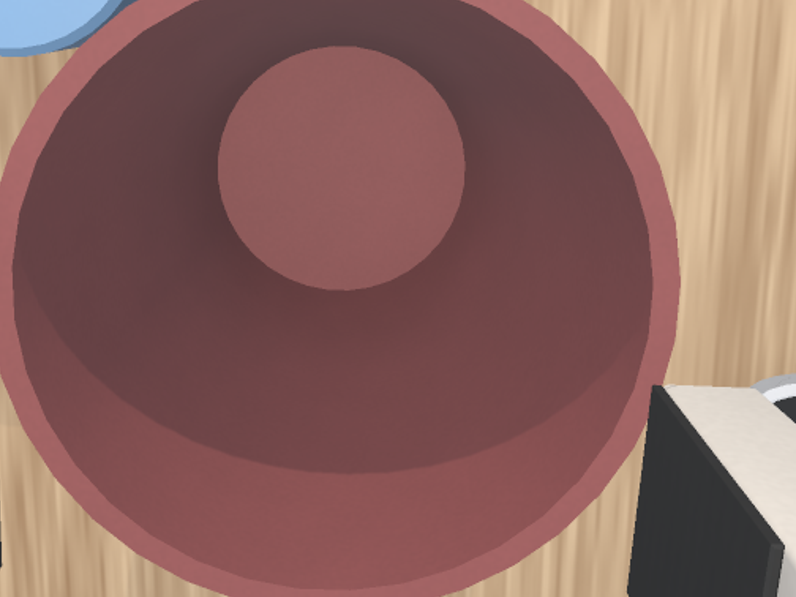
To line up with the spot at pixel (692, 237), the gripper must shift right.
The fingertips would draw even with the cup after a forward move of 10.5 cm.
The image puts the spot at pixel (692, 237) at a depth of 20.7 cm.
